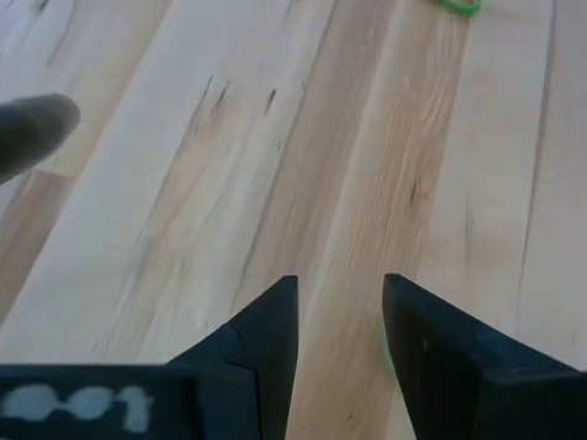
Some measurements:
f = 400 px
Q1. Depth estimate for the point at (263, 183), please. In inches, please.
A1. 7.7

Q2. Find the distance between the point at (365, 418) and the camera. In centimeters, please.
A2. 15.7

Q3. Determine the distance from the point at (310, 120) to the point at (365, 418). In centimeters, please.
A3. 14.3

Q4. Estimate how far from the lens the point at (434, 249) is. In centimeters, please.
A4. 17.8

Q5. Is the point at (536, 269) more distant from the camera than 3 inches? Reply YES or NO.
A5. YES

